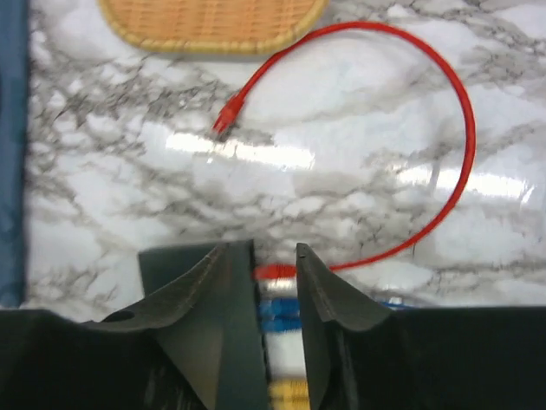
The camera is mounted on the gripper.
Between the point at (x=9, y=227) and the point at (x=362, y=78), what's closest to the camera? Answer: The point at (x=362, y=78).
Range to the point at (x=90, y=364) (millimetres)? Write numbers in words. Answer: Forty-two millimetres.
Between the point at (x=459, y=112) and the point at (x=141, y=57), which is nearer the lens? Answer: The point at (x=459, y=112).
